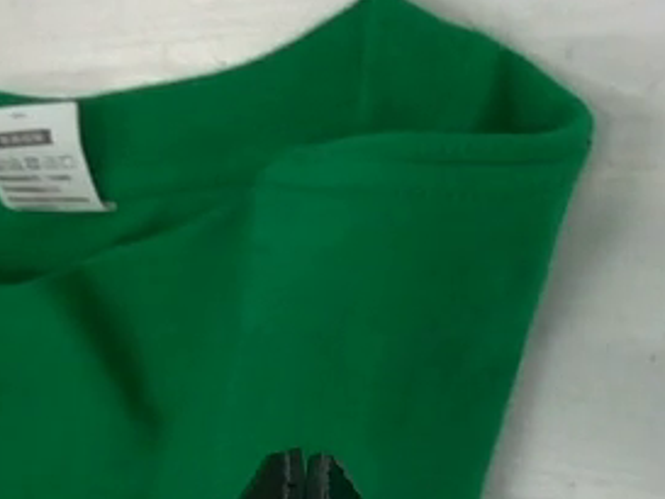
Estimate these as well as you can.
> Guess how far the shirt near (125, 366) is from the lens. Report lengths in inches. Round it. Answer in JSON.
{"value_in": 9}
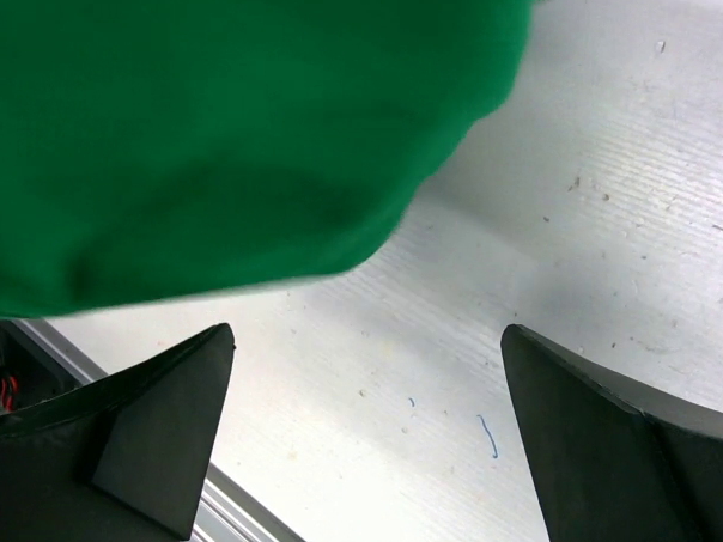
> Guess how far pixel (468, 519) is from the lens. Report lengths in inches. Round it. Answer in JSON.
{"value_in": 10}
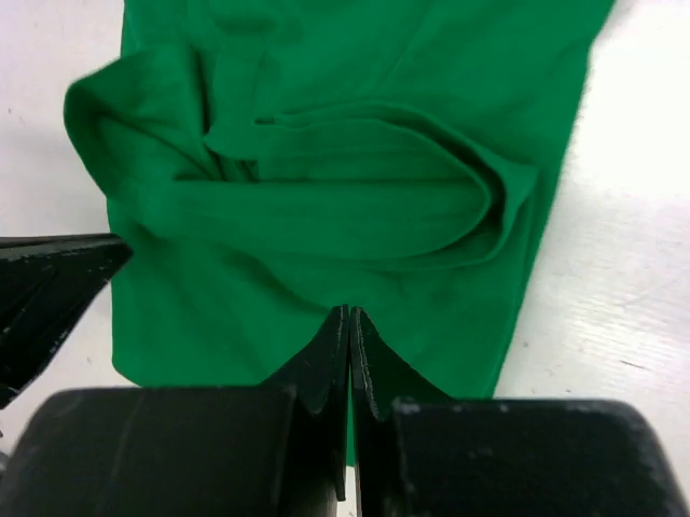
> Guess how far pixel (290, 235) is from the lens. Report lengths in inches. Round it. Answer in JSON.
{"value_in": 8}
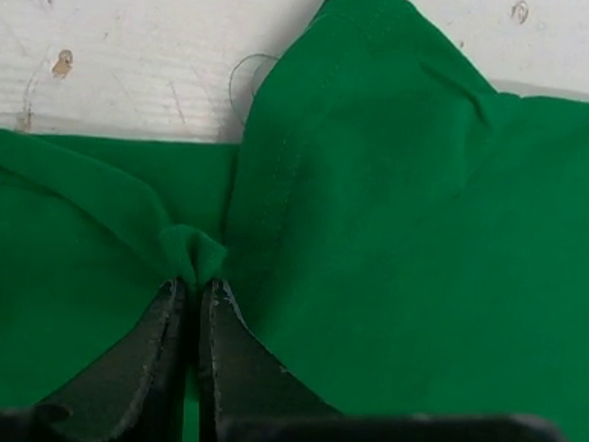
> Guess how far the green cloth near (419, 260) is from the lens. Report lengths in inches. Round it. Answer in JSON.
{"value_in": 9}
